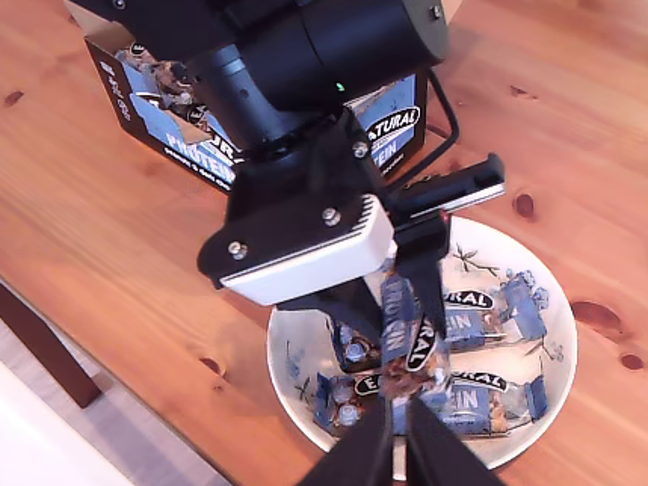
- From the camera's viewpoint, is the spot at pixel [257, 367] closer in than the spot at pixel [304, 252]?
- No.
- From the camera's viewpoint, is the spot at pixel [485, 341] closer in than the spot at pixel [248, 266]?
- No.
- Guess how far the spot at pixel [612, 423] is from the lens. Give it in cm.
- I'd estimate 41.2 centimetres.
- How much distance separates the camera from the spot at pixel [237, 417]? Give it in cm.
- Roughly 44.2 centimetres.
